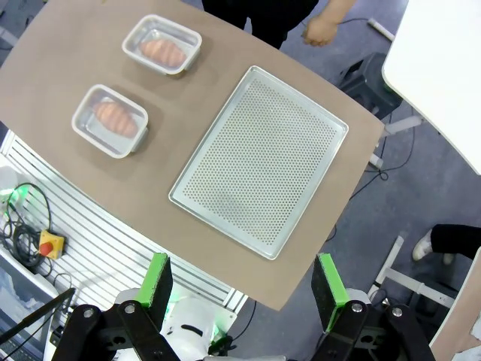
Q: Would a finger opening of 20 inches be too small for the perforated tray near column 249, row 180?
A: no
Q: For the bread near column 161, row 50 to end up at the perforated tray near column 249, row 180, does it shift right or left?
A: right
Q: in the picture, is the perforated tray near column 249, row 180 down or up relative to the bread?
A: down
